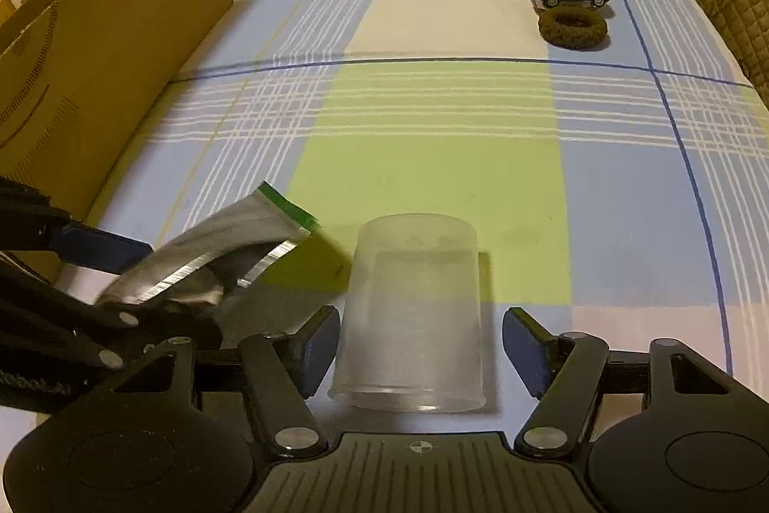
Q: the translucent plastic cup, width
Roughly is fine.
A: 4 centimetres
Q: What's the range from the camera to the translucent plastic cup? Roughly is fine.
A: 12 centimetres
